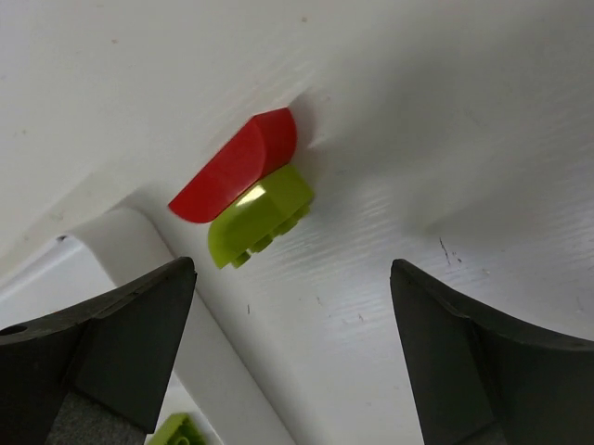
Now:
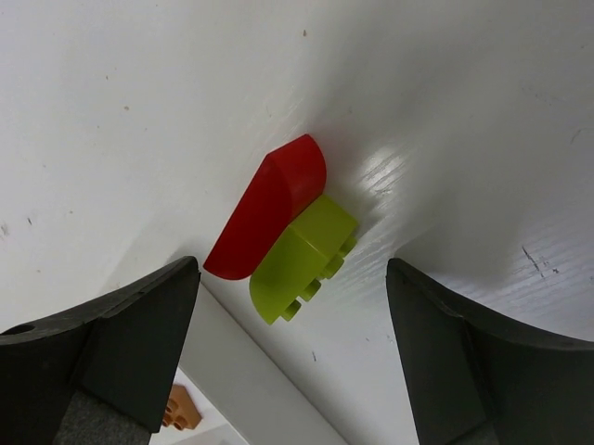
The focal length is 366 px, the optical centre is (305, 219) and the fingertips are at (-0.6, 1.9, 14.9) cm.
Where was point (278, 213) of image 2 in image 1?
[249, 171]
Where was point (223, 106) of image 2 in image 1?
[214, 64]
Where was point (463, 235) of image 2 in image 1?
[396, 220]
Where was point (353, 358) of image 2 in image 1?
[284, 314]
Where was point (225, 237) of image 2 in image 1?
[194, 184]
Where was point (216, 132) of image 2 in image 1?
[202, 87]
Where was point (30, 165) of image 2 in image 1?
out of view
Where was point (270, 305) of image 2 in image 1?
[223, 251]
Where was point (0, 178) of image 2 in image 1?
out of view
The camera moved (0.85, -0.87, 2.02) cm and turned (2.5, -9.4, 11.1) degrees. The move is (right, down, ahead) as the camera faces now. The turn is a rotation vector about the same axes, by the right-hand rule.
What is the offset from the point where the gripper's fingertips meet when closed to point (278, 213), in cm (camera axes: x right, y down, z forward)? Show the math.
Same point in image 1: (249, 171)
Lens distortion: small
With the camera's turn undone = (249, 171) rotated by (-2.5, 9.4, -11.1) degrees = (303, 193)
Shift in x = 303 - 278 = 25 px
Pixels from centre = 303 - 305 = -2 px
Depth = (focal length · move right - pixels from centre · move ahead) / shift = (366 · 0.85 - (-2) · 2.02) / 25 = (311.1 - (-4.04)) / 25 = 315.14 / 25 = 12.6 cm
Right of the camera = (x - centre x) · depth / focal length = (278 - 305) · 12.6 / 366 = -0.9 cm
Down from the camera = (y - centre y) · depth / focal length = (213 - 219) · 12.6 / 366 = -0.2 cm
From the fingertips = (right, down, depth) - fingertips = (-0.9, -0.2, 12.6) - (-0.6, 1.9, 14.9) = (-0.3, -2.1, -2.3) cm
Would closing now pinch that exact spot? no
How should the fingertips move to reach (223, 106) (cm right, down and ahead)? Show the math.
Same point in image 1: (214, 64)
Lens distortion: small
With the camera's turn undone = (214, 64) rotated by (-2.5, 9.4, -11.1) degrees = (251, 101)
Shift in x = 251 - 223 = 28 px
Pixels from centre = 251 - 305 = -54 px
Depth = (focal length · move right - pixels from centre · move ahead) / shift = (366 · 0.85 - (-54) · 2.02) / 28 = (311.1 - (-109.08)) / 28 = 420.18 / 28 = 15.0 cm
Right of the camera = (x - centre x) · depth / focal length = (223 - 305) · 15.0 / 366 = -3.4 cm
Down from the camera = (y - centre y) · depth / focal length = (106 - 219) · 15.0 / 366 = -4.6 cm
From the fingertips = (right, down, depth) - fingertips = (-3.4, -4.6, 15.0) - (-0.6, 1.9, 14.9) = (-2.8, -6.5, 0.1) cm
Would closing now pinch that exact spot? no
